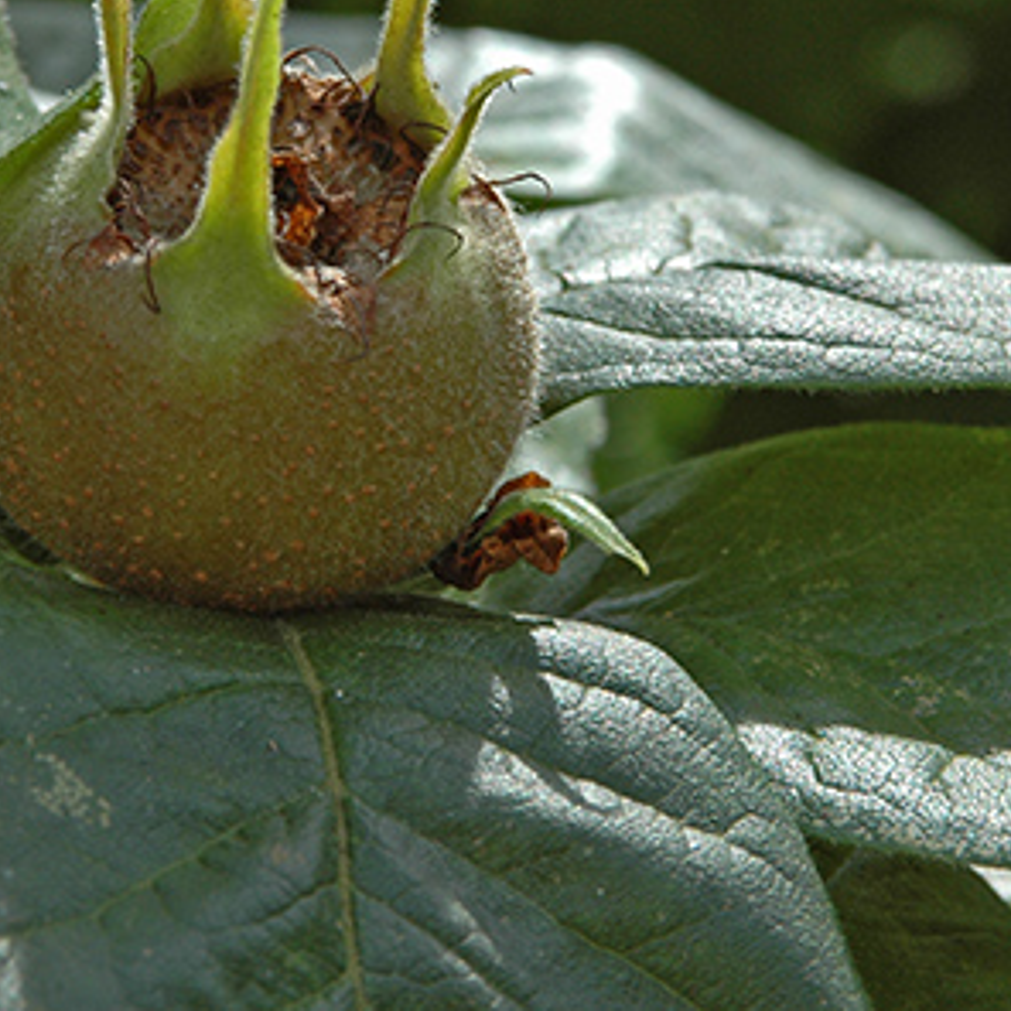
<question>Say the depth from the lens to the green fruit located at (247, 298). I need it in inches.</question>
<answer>6.2 in</answer>
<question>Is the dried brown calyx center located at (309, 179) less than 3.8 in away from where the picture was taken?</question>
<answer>No</answer>
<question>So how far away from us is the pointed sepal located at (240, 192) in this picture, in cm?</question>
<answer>15.5 cm</answer>
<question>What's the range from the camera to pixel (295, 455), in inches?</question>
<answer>6.3 in</answer>
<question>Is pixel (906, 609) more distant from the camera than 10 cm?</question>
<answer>Yes</answer>
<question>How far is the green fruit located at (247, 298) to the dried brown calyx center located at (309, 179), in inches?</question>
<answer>0.5 in</answer>
